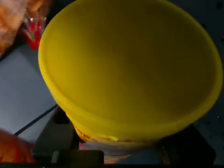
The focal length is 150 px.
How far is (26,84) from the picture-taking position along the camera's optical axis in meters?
0.325

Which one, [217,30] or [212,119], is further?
[212,119]

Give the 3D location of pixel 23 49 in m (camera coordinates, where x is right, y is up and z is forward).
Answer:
(-0.225, 0.088, 0.373)

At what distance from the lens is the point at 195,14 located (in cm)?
18.9

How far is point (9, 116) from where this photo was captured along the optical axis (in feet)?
0.937

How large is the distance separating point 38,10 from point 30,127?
252 mm

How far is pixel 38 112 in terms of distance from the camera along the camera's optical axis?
298 mm

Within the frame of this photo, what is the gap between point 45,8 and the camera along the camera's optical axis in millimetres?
338

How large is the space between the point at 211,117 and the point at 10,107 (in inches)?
14.33

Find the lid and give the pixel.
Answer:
(130,70)

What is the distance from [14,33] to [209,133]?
43.1 centimetres

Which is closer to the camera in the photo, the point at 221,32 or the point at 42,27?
the point at 221,32

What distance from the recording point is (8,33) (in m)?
0.315

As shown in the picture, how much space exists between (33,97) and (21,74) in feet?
0.226

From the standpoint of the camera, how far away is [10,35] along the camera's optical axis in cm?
31.9

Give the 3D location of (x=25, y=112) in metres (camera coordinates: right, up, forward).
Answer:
(-0.174, -0.057, 0.295)

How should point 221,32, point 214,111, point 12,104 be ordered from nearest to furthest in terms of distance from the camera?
1. point 221,32
2. point 214,111
3. point 12,104

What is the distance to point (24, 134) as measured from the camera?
275 millimetres
